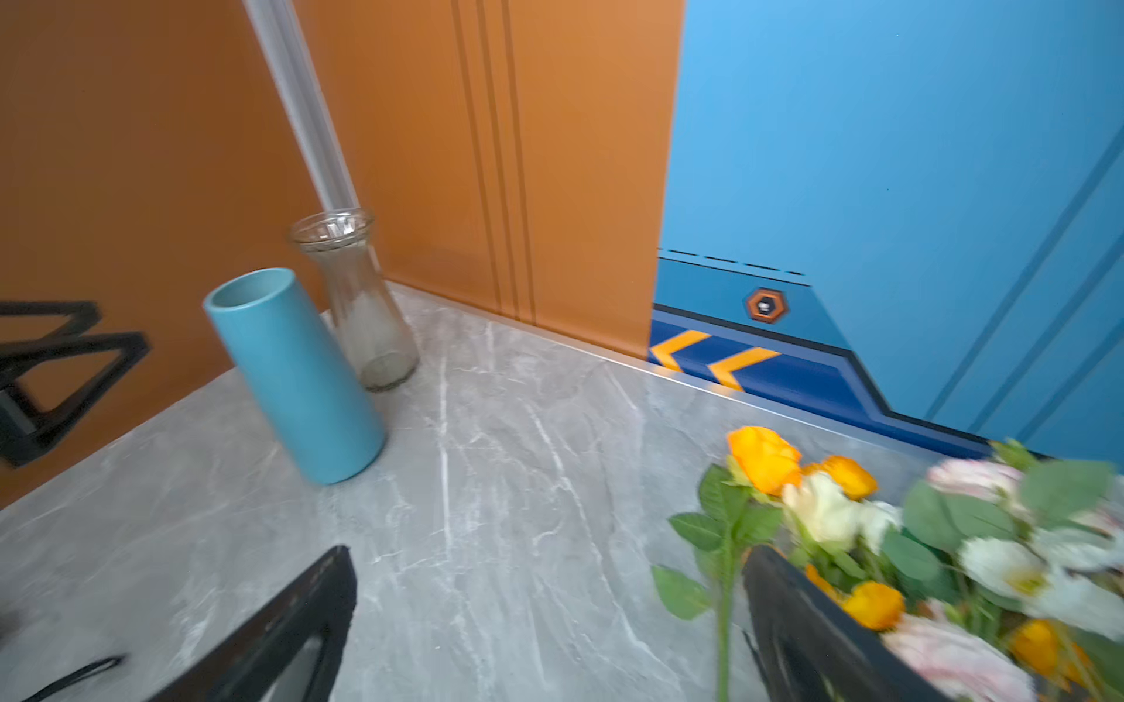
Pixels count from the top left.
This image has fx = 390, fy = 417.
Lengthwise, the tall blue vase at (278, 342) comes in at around 22 cm.
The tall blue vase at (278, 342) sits 35 cm from the camera.
